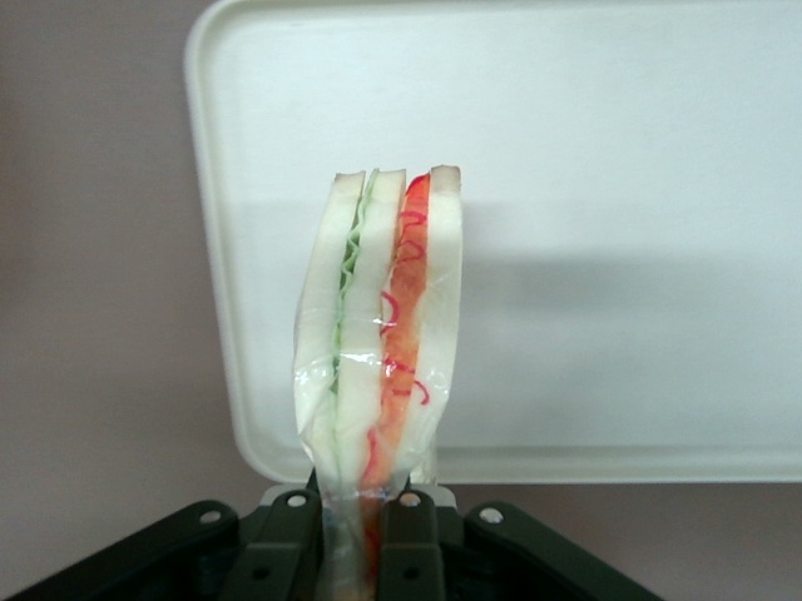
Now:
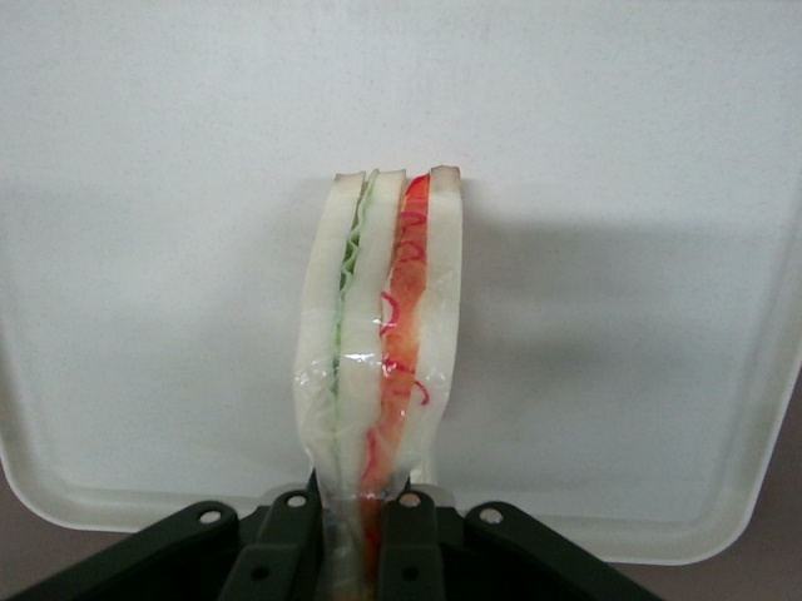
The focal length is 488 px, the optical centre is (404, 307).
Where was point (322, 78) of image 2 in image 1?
[531, 77]
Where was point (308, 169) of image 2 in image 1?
[515, 152]
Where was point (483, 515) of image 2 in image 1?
on the gripper
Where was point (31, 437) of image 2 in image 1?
[254, 402]
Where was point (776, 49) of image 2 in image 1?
out of view
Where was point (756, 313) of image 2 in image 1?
out of view
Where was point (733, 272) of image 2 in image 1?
out of view
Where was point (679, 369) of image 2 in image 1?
out of view
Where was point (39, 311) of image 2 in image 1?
[273, 287]
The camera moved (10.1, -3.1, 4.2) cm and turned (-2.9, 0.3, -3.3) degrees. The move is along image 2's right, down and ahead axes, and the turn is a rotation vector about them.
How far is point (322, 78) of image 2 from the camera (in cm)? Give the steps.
In image 1: (531, 77)
Lens distortion: small
With the camera's turn undone = (531, 77) rotated by (2.9, -0.3, 3.3) degrees = (546, 54)
Parallax in x = 546 - 322 = 224 px
Pixels from centre = 546 - 404 = 142 px
Depth = (focal length * move right - pixels from centre * move ahead) / parallax = (488 * 10.1 - 142 * 4.2) / 224 = (4928.8 - 596.4) / 224 = 4332.4 / 224 = 19.3 cm
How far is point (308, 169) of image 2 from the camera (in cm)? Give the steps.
In image 1: (515, 152)
Lens distortion: small
With the camera's turn undone = (515, 152) rotated by (2.9, -0.3, 3.3) degrees = (524, 131)
Parallax in x = 524 - 308 = 216 px
Pixels from centre = 524 - 404 = 120 px
Depth = (focal length * move right - pixels from centre * move ahead) / parallax = (488 * 10.1 - 120 * 4.2) / 216 = (4928.8 - 504) / 216 = 4424.8 / 216 = 20.5 cm
